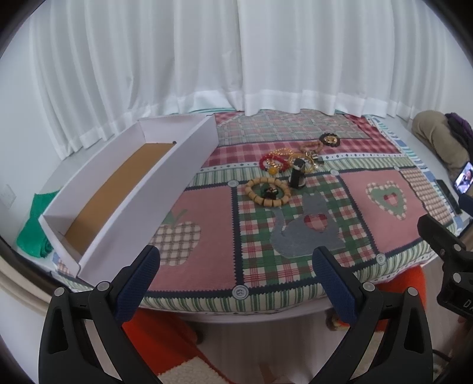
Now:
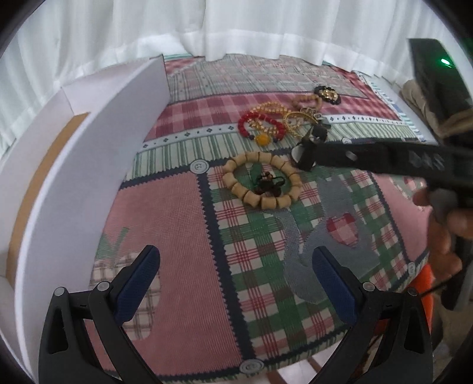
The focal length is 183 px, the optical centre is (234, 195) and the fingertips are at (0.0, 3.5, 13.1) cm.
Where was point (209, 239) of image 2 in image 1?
[232, 218]
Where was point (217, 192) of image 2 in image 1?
[241, 196]
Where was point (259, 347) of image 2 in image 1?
[247, 275]
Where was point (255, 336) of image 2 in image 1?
[246, 268]
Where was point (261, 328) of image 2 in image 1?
[250, 263]
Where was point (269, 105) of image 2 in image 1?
[282, 150]
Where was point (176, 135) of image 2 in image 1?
[221, 166]
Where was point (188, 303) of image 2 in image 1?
[212, 247]
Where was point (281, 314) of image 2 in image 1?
[264, 258]
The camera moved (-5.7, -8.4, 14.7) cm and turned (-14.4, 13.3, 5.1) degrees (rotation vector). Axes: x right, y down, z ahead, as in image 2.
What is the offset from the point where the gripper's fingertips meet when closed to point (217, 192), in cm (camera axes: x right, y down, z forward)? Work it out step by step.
In image 1: (241, 196)
Lens distortion: small
With the camera's turn undone = (241, 196) rotated by (14.4, -13.3, -5.1) degrees = (195, 150)
Disparity in y = 150 − 192 = -42 px
Pixels from centre = 150 − 195 = -45 px
Depth = (focal length × move down − pixels from centre × move ahead) / disparity = (183 × (-8.4) − (-45) × 14.7) / (-42) = (-1537.2 − (-661.5)) / (-42) = -875.7 / (-42) = 20.9 cm
Right of the camera = (x − centre x) × depth / focal length = (217 − 234) × 20.9 / 183 = -1.9 cm
Down from the camera = (y − centre y) × depth / focal length = (192 − 195) × 20.9 / 183 = -0.3 cm
Offset = (right, down, depth) − fingertips = (-1.9, -0.3, 20.9) − (0.0, 3.5, 13.1) = (-1.9, -3.8, 7.8) cm
Would closing now pinch that exact spot? no
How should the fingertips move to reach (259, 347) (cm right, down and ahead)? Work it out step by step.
In image 1: (247, 275)
Lens distortion: too large to triangulate
Depth ≈ 12.2 cm
Right of the camera ≈ 2.2 cm
Down from the camera ≈ 13.8 cm
Offset = (right, down, depth) − fingertips = (2.2, 13.8, 12.2) − (0.0, 3.5, 13.1) = (2.2, 10.3, -0.9) cm
Would closing now pinch that exact spot? no
